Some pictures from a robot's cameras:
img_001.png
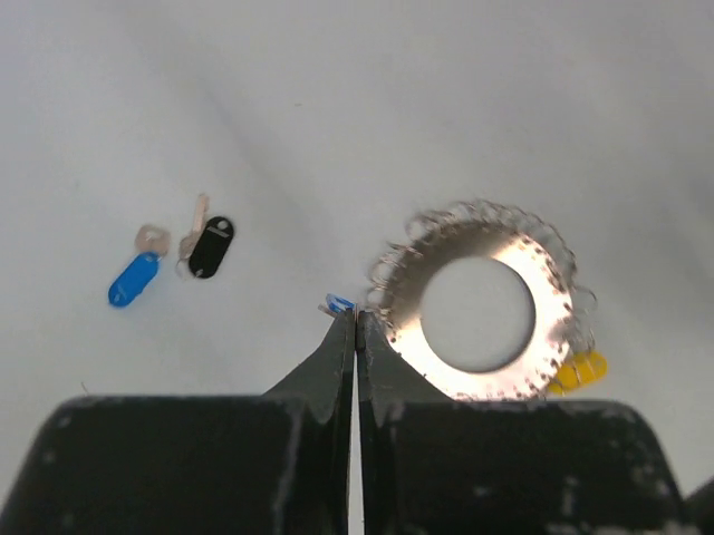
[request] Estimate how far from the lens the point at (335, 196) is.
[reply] roughly 0.327 metres
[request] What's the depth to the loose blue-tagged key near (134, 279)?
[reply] roughly 0.312 metres
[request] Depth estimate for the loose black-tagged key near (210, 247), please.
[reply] roughly 0.319 metres
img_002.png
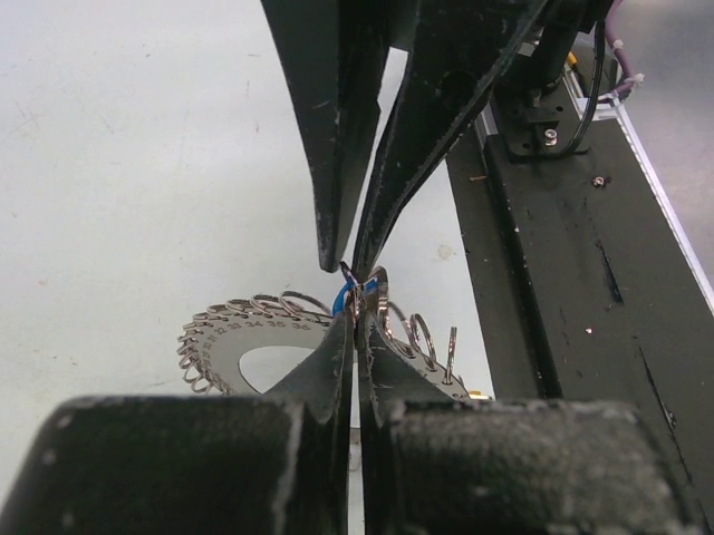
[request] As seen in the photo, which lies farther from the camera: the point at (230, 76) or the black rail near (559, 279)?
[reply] the point at (230, 76)
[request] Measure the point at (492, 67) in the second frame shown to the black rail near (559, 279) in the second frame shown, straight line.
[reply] roughly 0.263 metres
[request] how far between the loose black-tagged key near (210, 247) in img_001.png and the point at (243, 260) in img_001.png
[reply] roughly 0.026 metres
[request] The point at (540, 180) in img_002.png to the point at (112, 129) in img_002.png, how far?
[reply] roughly 0.385 metres
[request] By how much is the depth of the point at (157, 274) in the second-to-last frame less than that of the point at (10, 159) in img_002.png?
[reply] 0.068 metres
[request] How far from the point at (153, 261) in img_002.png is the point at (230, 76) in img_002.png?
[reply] roughly 0.209 metres
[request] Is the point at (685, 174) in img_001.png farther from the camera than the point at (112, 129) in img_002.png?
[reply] nope
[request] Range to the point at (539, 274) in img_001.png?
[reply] roughly 0.325 metres
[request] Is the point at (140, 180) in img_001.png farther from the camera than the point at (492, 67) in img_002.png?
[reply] yep
